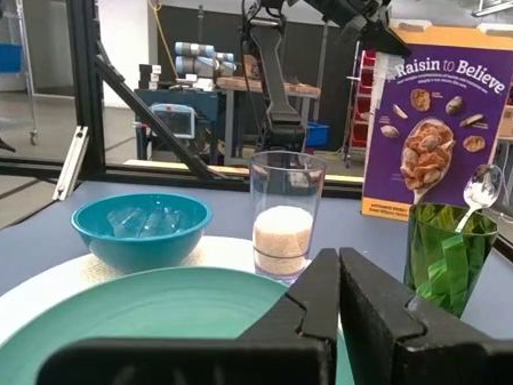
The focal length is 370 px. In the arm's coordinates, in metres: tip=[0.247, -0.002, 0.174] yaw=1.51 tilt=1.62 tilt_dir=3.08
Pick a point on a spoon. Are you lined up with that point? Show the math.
Spoon: pixel (479, 191)
Going straight down, the gripper lands: below the picture
Gap right in the picture: about 0.187 m
Gap up in the picture: about 0.282 m
Picture right, in the arm's axes = (cos(yaw), sin(yaw)) = (cos(1.51), sin(1.51)) = (0.061, 0.998)
Picture up, in the arm's axes = (-sin(yaw), cos(yaw)) = (-0.998, 0.061)
Move = gap right * picture right + gap up * picture up = 0.187 * (0.061, 0.998) + 0.282 * (-0.998, 0.061) = (-0.270, 0.204) m
Target = tip + move = (0.247, -0.002) + (-0.270, 0.204) = (-0.023, 0.202) m
Distance to move = sqrt((-0.270)^2 + 0.204^2) = 0.338 m
Lined up (within 0.02 m)? 0.338 >= 0.02, so no
